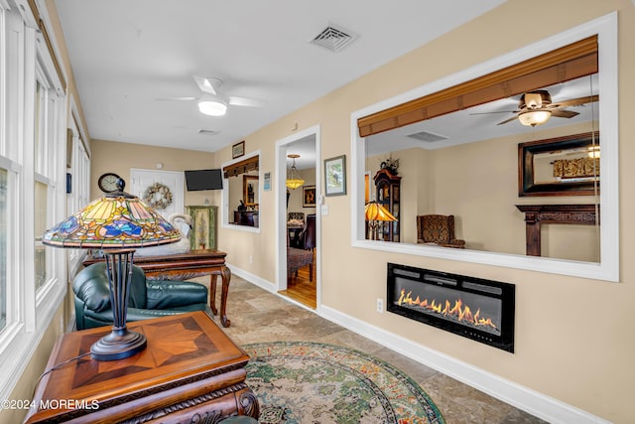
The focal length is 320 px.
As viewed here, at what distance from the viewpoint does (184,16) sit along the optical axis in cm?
218

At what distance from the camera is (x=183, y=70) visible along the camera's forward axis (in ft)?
9.85

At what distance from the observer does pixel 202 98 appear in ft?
10.1

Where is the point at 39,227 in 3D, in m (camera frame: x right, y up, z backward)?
(-1.81, -0.10, -2.07)

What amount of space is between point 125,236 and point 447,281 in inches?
84.3

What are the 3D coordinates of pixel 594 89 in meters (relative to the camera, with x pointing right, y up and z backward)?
(2.94, 1.30, -3.38)

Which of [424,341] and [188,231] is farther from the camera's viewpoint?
[188,231]

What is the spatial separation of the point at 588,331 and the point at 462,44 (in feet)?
6.49

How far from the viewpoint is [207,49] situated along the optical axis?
2605 mm

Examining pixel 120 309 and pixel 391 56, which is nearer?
pixel 120 309

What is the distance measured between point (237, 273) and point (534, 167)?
16.9 feet

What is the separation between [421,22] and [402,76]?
1.65 ft

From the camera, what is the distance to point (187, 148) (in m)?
6.54

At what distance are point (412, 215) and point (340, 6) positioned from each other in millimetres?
4636

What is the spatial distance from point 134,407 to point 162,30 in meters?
2.43

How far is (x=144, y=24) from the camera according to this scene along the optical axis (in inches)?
89.1

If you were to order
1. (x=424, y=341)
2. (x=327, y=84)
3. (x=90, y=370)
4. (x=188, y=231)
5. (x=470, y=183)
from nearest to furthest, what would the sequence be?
(x=90, y=370), (x=424, y=341), (x=327, y=84), (x=188, y=231), (x=470, y=183)

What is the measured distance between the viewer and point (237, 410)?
47.4 inches

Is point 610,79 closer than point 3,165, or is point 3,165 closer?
point 3,165

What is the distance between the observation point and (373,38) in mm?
2447

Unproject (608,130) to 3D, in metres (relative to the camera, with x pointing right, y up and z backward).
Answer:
(1.50, 0.42, -1.64)

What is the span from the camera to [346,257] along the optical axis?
3.29 metres

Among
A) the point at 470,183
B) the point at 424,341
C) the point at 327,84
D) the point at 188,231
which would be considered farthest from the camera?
the point at 470,183
